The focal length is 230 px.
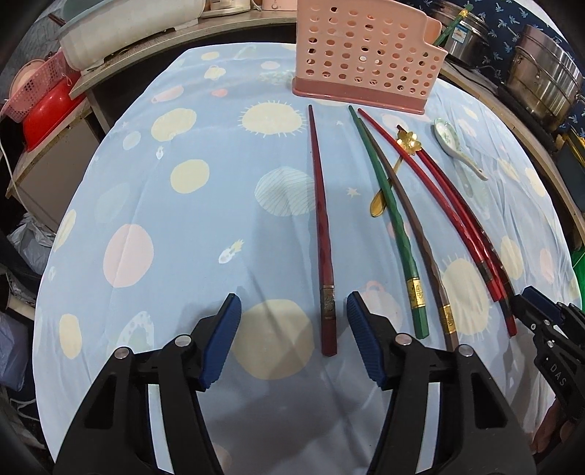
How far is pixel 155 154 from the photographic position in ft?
0.57

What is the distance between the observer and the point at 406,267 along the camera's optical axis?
0.14 meters

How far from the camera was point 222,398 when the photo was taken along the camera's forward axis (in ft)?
0.31

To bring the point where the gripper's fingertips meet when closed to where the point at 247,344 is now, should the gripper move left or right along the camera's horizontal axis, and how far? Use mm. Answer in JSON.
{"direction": "left", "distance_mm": 24}

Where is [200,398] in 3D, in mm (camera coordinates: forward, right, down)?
(91, -50, 87)

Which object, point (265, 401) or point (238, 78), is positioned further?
point (238, 78)

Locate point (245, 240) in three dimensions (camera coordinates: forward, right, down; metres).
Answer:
(0.142, -0.030, 0.002)

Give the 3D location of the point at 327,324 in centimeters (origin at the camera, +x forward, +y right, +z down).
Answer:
(11.6, 1.9, 4.8)

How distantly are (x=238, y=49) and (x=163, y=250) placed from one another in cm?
39.2

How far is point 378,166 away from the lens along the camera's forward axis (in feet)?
0.57

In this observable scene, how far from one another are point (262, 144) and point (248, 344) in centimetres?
15.8

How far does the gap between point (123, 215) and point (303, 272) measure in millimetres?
147

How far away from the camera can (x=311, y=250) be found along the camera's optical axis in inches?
5.57

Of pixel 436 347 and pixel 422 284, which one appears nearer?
pixel 436 347

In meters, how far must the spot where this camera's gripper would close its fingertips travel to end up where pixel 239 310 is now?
0.03

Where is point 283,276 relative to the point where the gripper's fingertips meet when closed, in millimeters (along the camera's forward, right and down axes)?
(2, -5, -11)

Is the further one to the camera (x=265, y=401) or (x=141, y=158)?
(x=141, y=158)

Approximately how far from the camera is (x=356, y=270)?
0.448ft

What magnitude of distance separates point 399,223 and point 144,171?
21.6 cm

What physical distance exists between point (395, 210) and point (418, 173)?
6.1 centimetres

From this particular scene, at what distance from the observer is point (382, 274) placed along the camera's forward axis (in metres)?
0.14

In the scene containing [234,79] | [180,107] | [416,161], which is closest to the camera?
[416,161]

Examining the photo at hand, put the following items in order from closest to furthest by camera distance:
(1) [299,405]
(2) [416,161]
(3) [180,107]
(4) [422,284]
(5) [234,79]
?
(1) [299,405] < (4) [422,284] < (2) [416,161] < (3) [180,107] < (5) [234,79]

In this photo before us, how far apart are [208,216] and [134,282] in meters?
0.07

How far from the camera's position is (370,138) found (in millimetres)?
196

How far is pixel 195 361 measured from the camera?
67mm

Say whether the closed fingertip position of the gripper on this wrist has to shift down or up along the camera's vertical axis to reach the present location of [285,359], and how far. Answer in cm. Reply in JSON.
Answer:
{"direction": "down", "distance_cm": 3.0}
